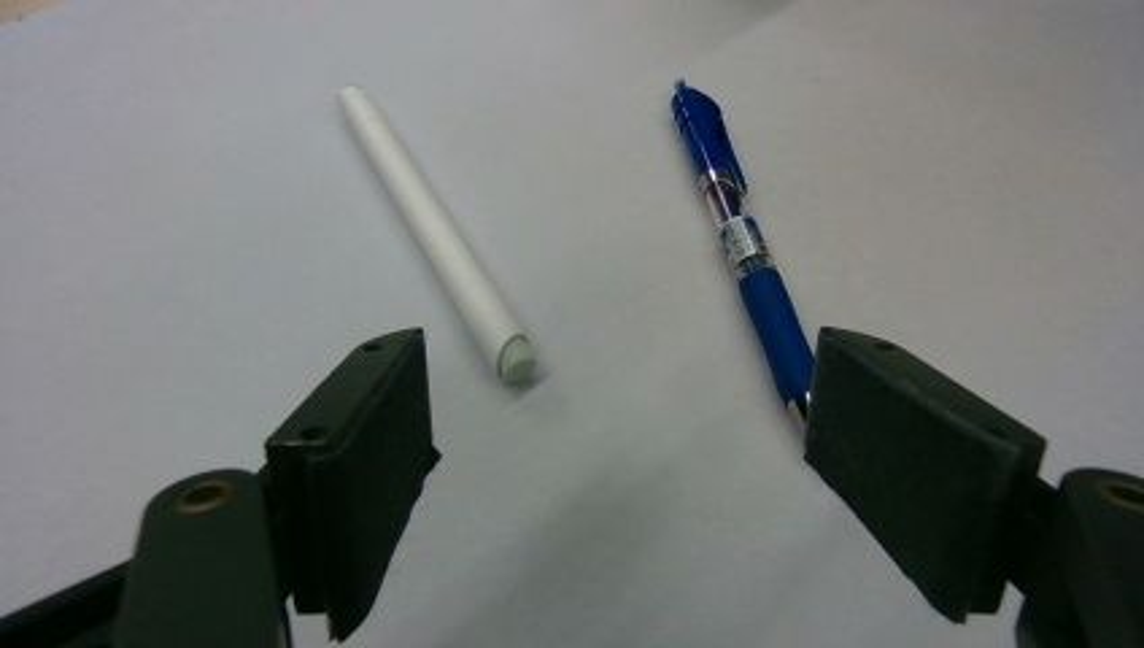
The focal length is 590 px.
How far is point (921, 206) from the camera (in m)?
0.189
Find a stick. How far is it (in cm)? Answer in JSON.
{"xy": [435, 230], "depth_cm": 19.0}
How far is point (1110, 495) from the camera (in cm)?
6.2
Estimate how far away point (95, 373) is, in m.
0.173
